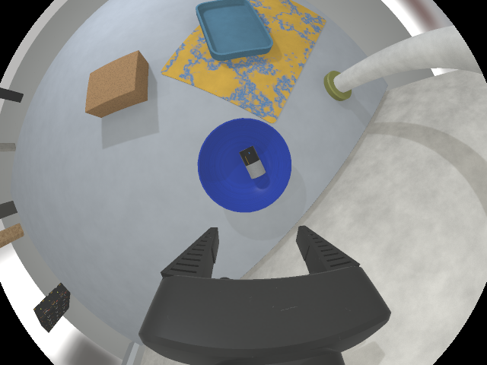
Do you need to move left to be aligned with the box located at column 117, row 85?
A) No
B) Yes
B

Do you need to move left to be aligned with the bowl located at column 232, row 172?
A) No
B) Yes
B

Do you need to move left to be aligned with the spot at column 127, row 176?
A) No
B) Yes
B

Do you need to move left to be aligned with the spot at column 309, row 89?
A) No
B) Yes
A

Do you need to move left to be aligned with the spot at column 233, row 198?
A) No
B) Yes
B

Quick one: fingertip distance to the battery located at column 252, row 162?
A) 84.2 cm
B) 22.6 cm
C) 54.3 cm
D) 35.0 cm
B

